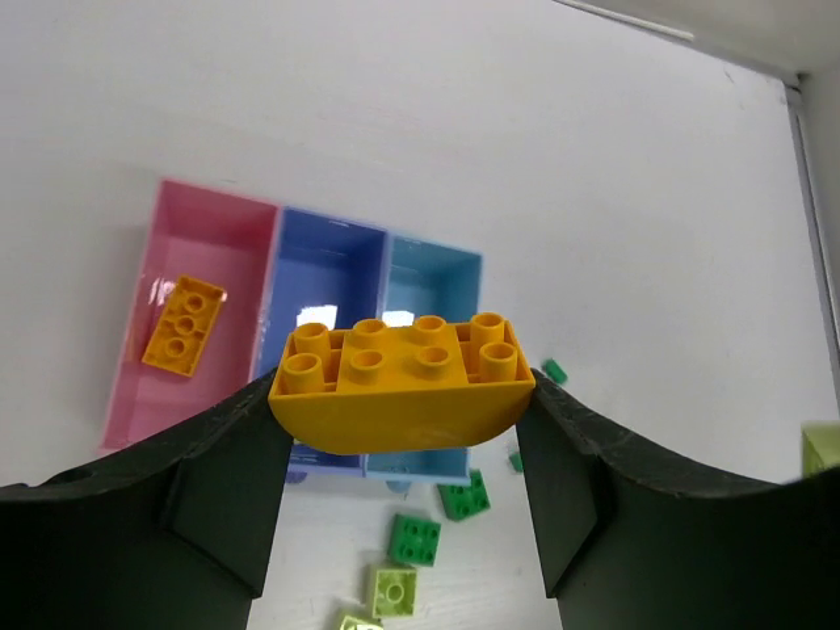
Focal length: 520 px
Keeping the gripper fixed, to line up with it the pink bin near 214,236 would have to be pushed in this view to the right.
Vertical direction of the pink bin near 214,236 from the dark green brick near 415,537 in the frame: up
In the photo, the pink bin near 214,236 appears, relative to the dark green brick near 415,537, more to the left.
